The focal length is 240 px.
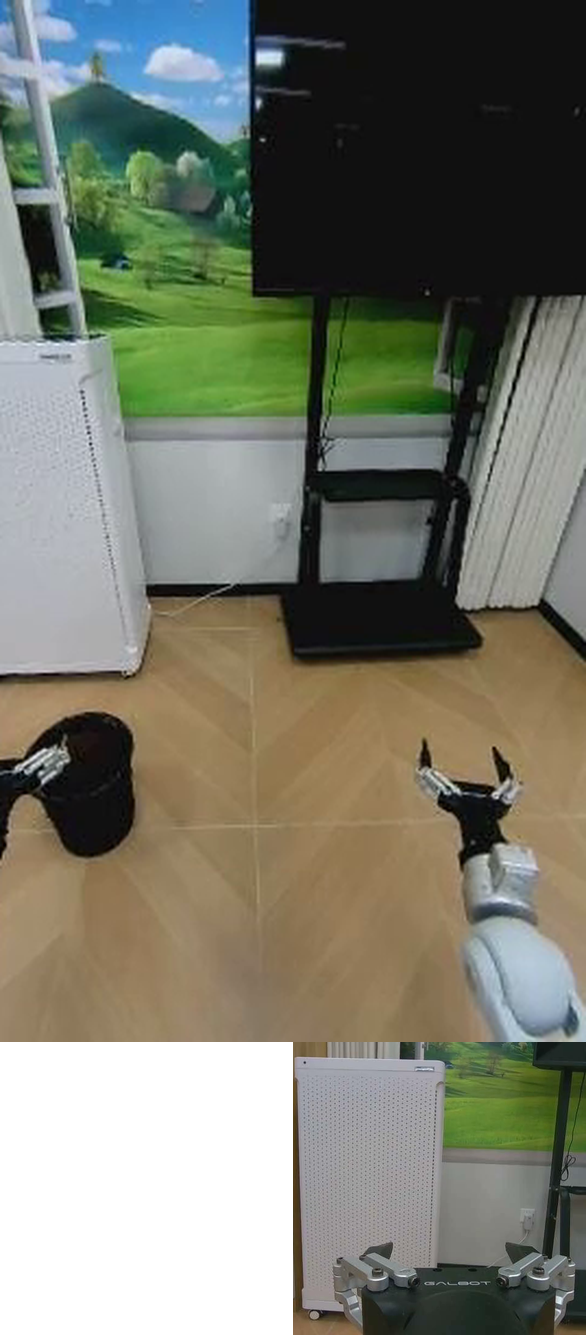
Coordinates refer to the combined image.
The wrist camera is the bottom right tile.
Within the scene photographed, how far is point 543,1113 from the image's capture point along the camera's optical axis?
1.35 meters

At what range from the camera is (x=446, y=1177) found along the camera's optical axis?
138.7 cm

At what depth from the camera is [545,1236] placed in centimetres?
131.2

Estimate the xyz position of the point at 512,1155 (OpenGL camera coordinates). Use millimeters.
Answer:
(421, 189, -1389)

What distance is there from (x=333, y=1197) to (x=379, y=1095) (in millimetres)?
430

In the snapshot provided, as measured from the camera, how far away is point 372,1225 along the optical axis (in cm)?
93.9

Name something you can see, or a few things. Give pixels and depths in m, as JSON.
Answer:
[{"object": "appliance", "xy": [369, 1176], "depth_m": 0.915}]

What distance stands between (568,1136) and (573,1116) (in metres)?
0.11

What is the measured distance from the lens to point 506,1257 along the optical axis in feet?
4.78

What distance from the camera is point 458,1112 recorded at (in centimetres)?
137.3

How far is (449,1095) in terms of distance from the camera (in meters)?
1.35

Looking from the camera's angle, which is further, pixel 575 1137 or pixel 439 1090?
pixel 575 1137

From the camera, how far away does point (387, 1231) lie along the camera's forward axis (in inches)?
37.00

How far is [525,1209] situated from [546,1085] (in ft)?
2.31

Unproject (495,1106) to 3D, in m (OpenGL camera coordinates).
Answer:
(0.316, 0.464, -1.359)

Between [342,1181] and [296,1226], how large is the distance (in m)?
0.30

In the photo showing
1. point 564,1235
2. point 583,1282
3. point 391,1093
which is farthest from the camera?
point 583,1282

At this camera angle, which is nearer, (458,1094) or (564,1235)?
(564,1235)
